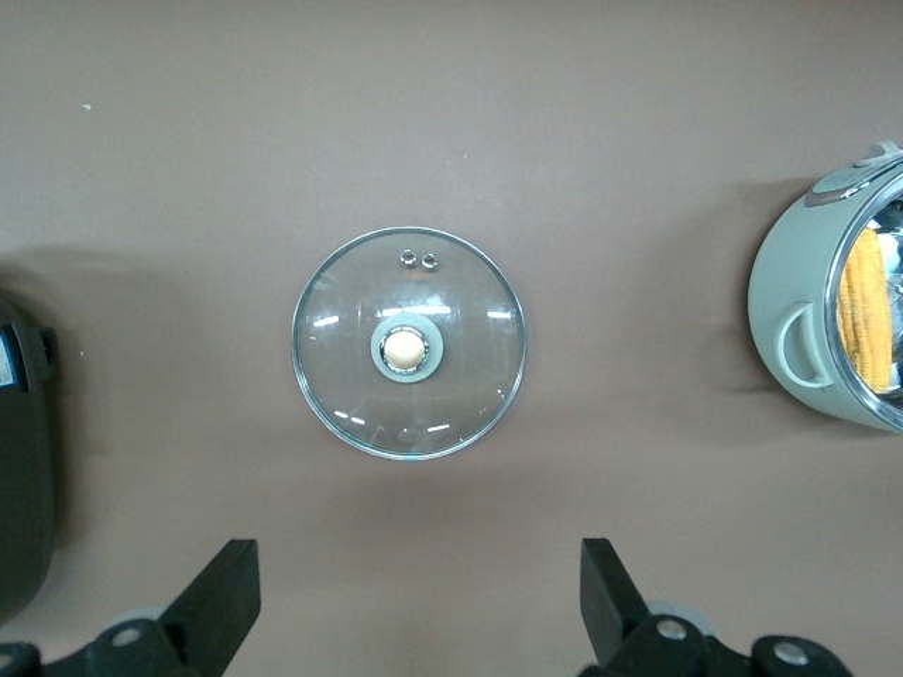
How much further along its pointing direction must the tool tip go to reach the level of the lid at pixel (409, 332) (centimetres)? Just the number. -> 35
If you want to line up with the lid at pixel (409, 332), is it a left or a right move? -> left
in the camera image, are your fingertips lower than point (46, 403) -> yes
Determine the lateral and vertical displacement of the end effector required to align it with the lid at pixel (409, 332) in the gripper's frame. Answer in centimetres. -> 3 to the left, 4 up
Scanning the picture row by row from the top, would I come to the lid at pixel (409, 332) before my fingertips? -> yes
